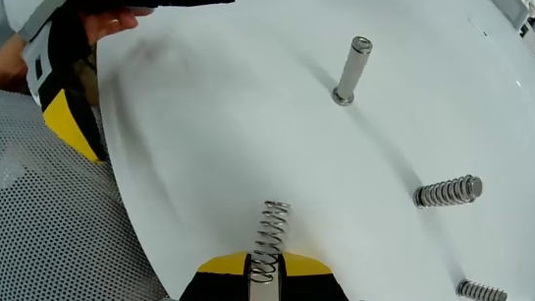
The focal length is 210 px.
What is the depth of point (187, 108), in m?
0.155
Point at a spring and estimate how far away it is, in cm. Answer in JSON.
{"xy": [272, 231], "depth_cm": 12.4}
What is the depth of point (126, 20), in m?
0.113
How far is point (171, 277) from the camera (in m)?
0.125
